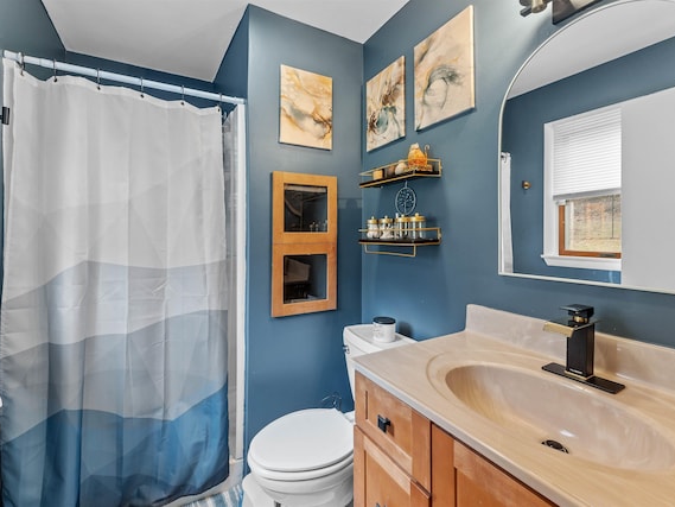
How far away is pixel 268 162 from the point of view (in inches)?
64.9

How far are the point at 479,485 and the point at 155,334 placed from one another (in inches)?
56.5

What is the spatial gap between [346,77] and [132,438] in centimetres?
219

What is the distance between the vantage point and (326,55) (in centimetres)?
181

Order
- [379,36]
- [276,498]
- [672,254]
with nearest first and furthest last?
[672,254]
[276,498]
[379,36]

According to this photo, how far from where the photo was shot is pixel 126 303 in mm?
1417

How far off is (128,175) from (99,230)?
11.2 inches

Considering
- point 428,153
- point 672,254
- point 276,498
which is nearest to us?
point 672,254

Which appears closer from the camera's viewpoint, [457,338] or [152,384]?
[457,338]

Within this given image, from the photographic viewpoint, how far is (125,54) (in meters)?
2.04

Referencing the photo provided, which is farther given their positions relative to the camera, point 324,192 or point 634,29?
point 324,192

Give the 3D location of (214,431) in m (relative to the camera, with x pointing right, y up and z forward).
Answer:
(-0.64, -0.91, 1.61)

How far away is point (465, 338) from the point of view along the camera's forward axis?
1202mm

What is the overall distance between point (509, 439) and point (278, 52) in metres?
1.87

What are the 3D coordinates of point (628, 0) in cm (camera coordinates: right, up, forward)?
(78, 68, 89)

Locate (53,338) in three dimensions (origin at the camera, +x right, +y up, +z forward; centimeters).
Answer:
(-122, -37, 130)

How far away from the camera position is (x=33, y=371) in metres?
1.25

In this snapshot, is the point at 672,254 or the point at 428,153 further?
the point at 428,153

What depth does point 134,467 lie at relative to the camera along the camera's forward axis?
1.46 metres

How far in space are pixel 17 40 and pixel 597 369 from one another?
7.93 feet

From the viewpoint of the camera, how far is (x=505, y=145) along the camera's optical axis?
3.81 ft

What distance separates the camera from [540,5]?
3.38 feet

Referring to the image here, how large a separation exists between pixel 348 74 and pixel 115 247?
156cm
